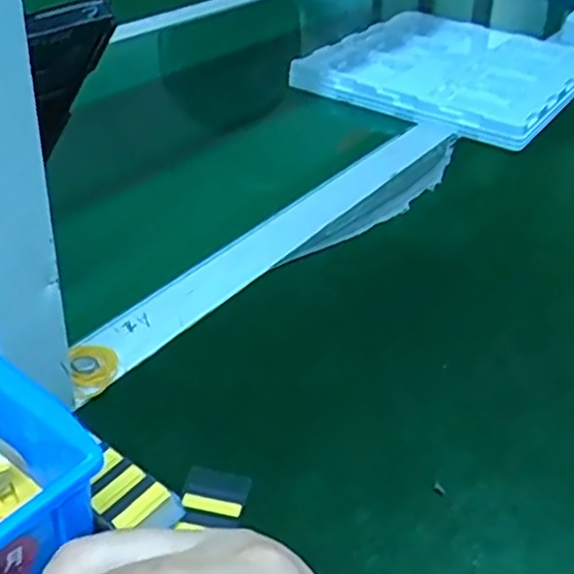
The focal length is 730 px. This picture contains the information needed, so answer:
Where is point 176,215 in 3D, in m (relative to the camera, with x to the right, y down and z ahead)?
(-0.316, -0.205, 2.078)

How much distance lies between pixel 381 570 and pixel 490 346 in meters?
0.198

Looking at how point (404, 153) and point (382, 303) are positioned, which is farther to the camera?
point (404, 153)

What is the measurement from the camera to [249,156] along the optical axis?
1738 mm

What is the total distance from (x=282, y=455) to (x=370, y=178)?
0.324 meters

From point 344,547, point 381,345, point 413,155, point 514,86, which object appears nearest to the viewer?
point 344,547

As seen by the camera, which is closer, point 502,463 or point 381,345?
point 502,463

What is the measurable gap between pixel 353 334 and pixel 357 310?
2.3 centimetres

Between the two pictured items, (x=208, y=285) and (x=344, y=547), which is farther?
(x=208, y=285)

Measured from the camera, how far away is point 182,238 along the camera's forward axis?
85.48 inches

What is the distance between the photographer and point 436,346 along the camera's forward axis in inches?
19.25

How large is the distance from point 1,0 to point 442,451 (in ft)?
1.025

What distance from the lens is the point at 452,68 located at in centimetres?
90.1

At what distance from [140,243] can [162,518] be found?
1924 millimetres

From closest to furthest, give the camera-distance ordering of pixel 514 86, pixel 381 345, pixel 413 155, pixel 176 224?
1. pixel 381 345
2. pixel 413 155
3. pixel 514 86
4. pixel 176 224

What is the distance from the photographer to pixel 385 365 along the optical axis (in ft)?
1.558

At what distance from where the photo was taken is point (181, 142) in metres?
1.801

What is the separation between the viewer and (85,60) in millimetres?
402

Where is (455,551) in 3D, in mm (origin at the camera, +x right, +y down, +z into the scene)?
(84, 131, 360)

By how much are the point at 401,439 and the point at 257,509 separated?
0.097 metres

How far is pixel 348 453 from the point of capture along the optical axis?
1.353ft

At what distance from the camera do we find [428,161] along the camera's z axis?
0.694 meters

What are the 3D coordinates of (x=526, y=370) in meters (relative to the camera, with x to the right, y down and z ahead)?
(0.155, 0.054, 0.471)
